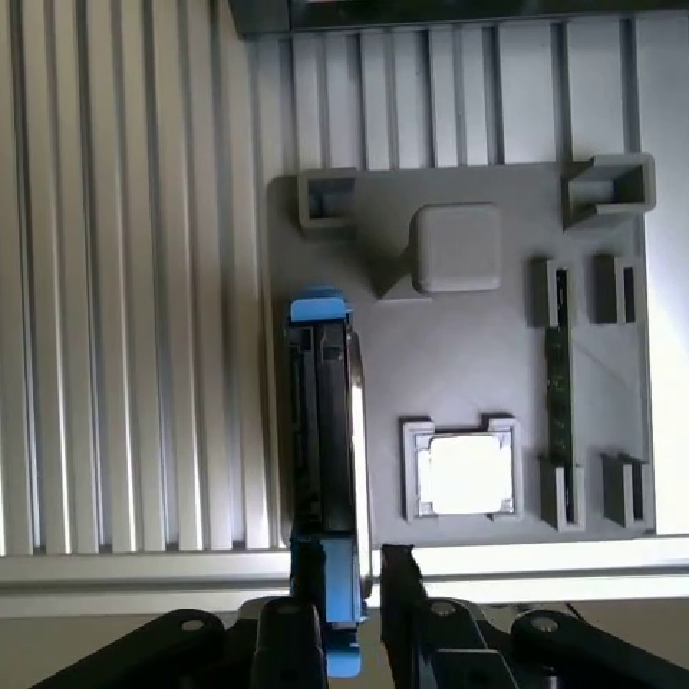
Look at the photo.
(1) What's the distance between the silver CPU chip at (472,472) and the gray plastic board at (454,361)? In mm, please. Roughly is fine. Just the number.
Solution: 62
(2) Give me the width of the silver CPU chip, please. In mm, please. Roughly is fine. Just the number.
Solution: 60
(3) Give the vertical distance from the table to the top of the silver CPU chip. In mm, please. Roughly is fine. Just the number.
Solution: 21
